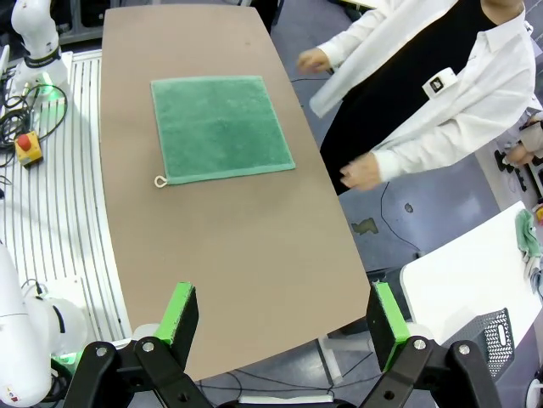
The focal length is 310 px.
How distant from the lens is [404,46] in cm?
65.8

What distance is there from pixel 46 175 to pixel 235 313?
0.662 m

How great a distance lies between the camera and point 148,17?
86.9 centimetres

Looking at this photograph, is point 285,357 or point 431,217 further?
point 431,217

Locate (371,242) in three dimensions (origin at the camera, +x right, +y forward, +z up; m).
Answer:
(0.647, 1.954, -0.209)

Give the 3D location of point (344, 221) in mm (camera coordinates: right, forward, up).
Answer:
(199, 838, -29)

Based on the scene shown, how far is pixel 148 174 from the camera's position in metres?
0.691

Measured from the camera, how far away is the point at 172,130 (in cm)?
75.0

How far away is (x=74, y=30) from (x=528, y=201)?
5.271 metres

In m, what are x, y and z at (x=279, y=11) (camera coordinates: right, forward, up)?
(0.057, 2.254, 1.702)

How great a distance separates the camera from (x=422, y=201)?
228.7cm

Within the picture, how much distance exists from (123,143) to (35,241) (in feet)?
1.204

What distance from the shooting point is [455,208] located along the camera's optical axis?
7.957 feet

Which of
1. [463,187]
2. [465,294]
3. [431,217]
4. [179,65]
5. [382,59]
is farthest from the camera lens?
[463,187]

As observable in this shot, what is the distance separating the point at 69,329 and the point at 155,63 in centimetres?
76.0

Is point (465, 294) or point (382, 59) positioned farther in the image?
point (465, 294)

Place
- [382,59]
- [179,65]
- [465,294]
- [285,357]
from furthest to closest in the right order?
[285,357]
[465,294]
[179,65]
[382,59]

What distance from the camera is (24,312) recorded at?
0.315m

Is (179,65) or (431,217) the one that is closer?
(179,65)

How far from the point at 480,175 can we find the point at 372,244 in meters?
1.945

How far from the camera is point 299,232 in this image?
775 millimetres

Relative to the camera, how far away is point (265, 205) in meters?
0.769

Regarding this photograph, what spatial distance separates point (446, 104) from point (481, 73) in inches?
4.62
